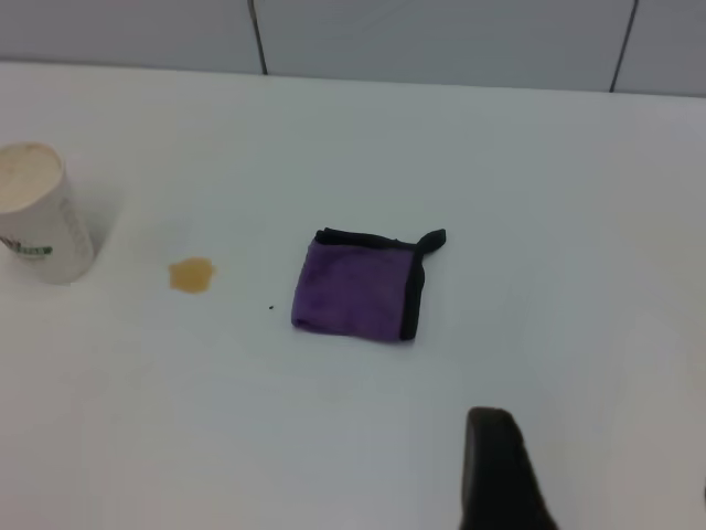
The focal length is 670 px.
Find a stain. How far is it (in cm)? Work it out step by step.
Position in the image: (190, 275)
Edges: (170, 275), (212, 275)
Size in the image = 212 - 170 = 42 px
Physical size ~ 4.0 cm
Depth = focal length * physical size / size in the image = 670 * 4.0 / 42 = 63.8 cm
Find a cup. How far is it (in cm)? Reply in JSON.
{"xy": [42, 229], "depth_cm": 57.0}
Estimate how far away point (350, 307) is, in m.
0.587
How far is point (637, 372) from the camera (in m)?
0.549
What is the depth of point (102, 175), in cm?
72.7
